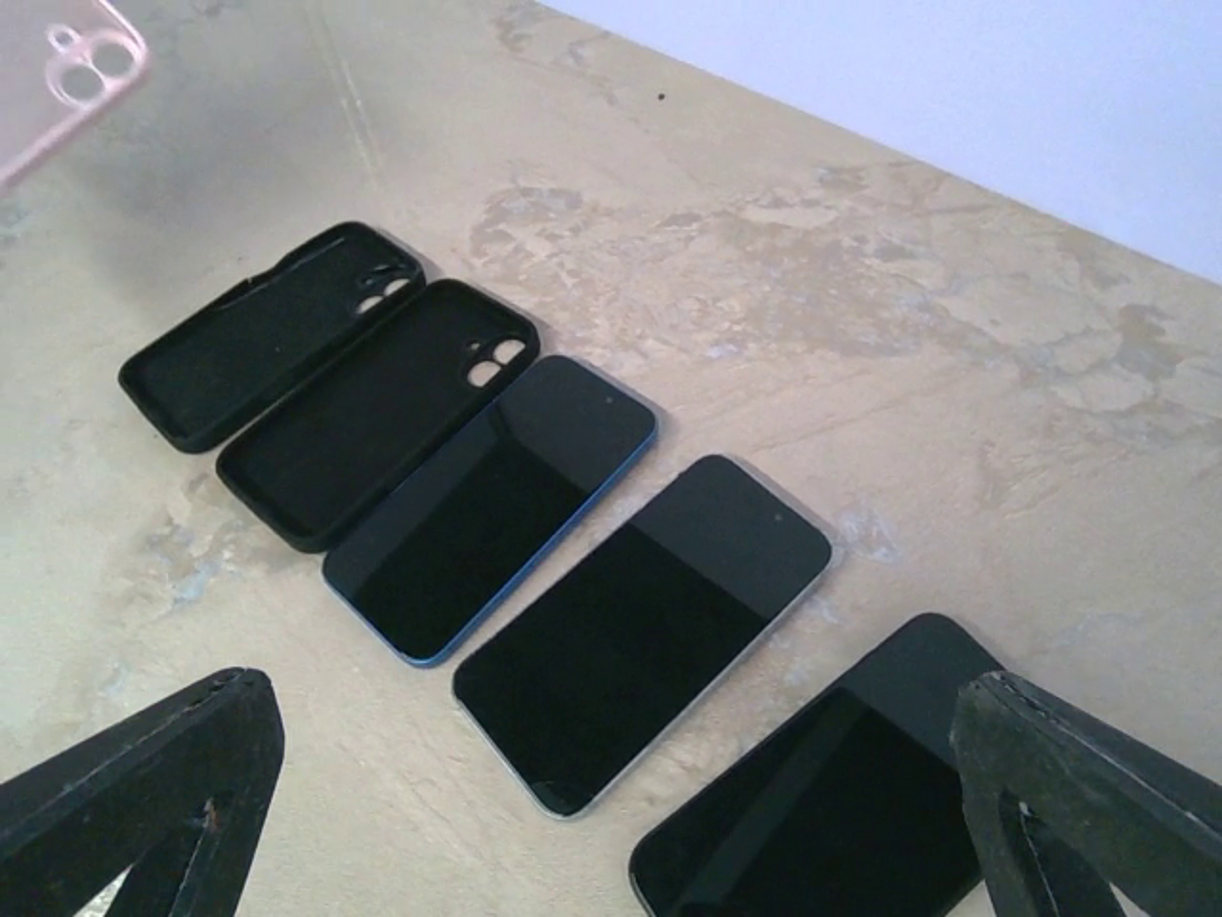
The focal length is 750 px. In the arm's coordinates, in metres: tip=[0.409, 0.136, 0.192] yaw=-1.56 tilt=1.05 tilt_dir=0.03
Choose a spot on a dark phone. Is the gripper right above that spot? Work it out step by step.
Dark phone: at (478, 516)
Spot straight below the gripper: (642, 863)
Offset right in the image: about -0.066 m
Offset up in the image: about 0.128 m
Image right, in the arm's axes = (cos(yaw), sin(yaw)) = (cos(-1.56), sin(-1.56)) = (0.011, -1.000)
Image up, in the arm's axes = (-sin(yaw), cos(yaw)) = (1.000, 0.011)
Move = offset right * image right + offset up * image up = -0.066 * (0.011, -1.000) + 0.128 * (1.000, 0.011) = (0.127, 0.067) m
New position = tip + move = (0.409, 0.136) + (0.127, 0.067) = (0.536, 0.203) m
Distance to move = sqrt(0.127^2 + 0.067^2) = 0.144 m
Lined up (within 0.02 m)? 0.144 >= 0.02, so no
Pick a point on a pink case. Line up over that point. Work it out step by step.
Pink case: at (73, 56)
Spot straight below the gripper: (642, 863)
Offset right in the image: about -0.242 m
Offset up in the image: about 0.301 m
Image right, in the arm's axes = (cos(yaw), sin(yaw)) = (cos(-1.56), sin(-1.56)) = (0.011, -1.000)
Image up, in the arm's axes = (-sin(yaw), cos(yaw)) = (1.000, 0.011)
Move = offset right * image right + offset up * image up = -0.242 * (0.011, -1.000) + 0.301 * (1.000, 0.011) = (0.298, 0.245) m
New position = tip + move = (0.409, 0.136) + (0.298, 0.245) = (0.707, 0.381) m
Distance to move = sqrt(0.298^2 + 0.245^2) = 0.386 m
Lined up to begin with (within 0.02 m)? 0.386 >= 0.02, so no
